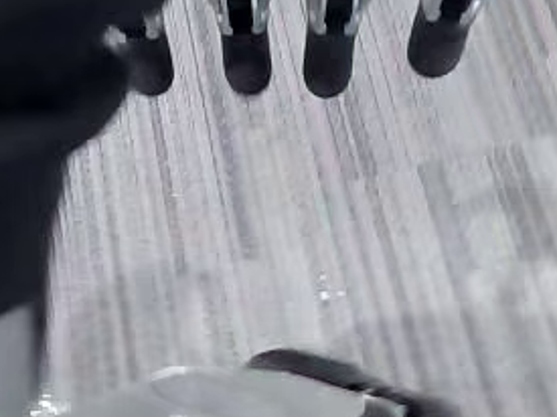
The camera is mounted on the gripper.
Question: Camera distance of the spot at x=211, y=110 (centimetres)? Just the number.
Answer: 62.7

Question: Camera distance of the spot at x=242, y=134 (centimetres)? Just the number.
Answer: 62.0

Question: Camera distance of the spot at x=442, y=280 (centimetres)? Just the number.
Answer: 58.3

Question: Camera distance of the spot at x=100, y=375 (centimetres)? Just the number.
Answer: 60.6

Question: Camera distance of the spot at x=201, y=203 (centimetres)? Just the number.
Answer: 61.6

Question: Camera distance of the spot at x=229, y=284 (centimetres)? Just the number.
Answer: 60.2

